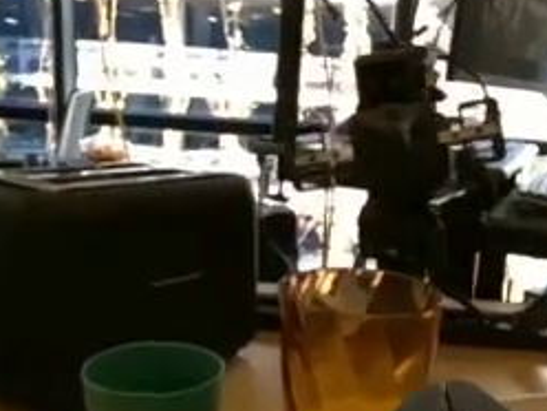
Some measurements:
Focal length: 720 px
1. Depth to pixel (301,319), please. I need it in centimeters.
36.2cm.
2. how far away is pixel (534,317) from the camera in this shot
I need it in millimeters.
Maybe 728mm.
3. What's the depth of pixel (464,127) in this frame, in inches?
About 23.4in from the camera.
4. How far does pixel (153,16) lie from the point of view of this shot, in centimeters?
Maybe 349.5cm.
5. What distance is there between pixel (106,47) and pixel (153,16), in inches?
I get 10.4in.
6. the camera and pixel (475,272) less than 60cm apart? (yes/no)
No.
